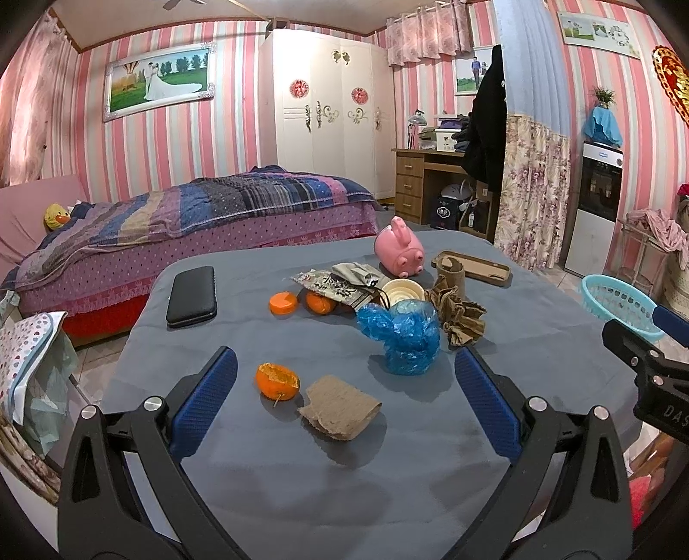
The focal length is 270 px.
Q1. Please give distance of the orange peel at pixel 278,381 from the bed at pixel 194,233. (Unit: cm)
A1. ~101.7 centimetres

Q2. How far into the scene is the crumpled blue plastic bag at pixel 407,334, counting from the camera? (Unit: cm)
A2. ~24.3 centimetres

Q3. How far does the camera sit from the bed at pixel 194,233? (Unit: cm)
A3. ~100.9 centimetres

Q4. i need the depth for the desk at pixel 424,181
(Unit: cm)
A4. ~232.4 centimetres

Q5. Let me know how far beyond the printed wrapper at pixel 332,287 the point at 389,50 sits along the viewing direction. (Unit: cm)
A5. ~207.9 centimetres

